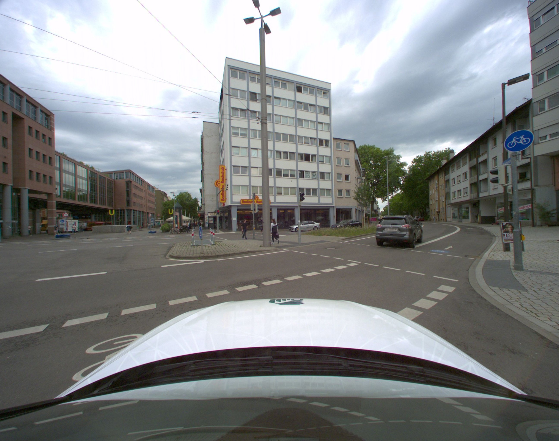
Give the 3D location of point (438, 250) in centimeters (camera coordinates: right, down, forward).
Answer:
(733, 148, 989)

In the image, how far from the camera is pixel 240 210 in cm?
3734

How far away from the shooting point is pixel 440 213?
53053 millimetres

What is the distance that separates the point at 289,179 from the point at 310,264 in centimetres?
2714

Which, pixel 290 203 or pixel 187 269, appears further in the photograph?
pixel 290 203

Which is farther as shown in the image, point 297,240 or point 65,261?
point 297,240

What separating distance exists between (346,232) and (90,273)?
52.2 feet

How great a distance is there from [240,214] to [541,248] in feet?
103

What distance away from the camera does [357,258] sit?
27.2 ft

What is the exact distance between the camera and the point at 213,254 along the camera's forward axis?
9.42 meters

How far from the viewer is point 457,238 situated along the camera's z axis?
48.8ft

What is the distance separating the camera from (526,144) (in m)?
5.86

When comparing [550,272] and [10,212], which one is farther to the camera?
[10,212]

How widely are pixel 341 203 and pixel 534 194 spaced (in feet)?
72.3

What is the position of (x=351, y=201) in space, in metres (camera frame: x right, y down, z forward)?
(12.37, -3.21, 37.96)

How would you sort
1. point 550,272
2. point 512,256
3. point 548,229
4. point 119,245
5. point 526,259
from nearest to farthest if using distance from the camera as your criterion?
point 550,272 → point 526,259 → point 512,256 → point 119,245 → point 548,229

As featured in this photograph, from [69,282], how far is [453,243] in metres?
17.4

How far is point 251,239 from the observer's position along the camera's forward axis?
1825 centimetres

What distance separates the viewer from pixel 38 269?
733cm

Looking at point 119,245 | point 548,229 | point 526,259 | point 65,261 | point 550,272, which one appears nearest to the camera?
point 550,272

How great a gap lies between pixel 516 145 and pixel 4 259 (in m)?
19.9

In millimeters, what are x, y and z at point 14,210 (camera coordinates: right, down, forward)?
(-37139, -1233, 28856)

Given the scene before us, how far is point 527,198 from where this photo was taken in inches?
896
